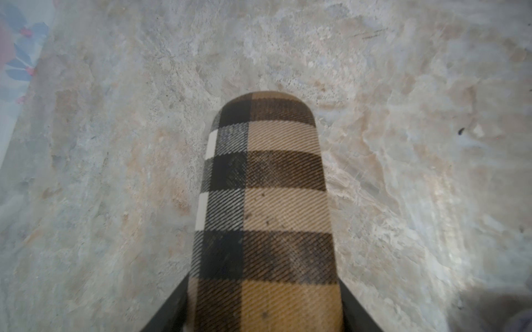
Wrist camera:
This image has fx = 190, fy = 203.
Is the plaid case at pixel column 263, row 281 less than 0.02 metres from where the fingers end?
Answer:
nope
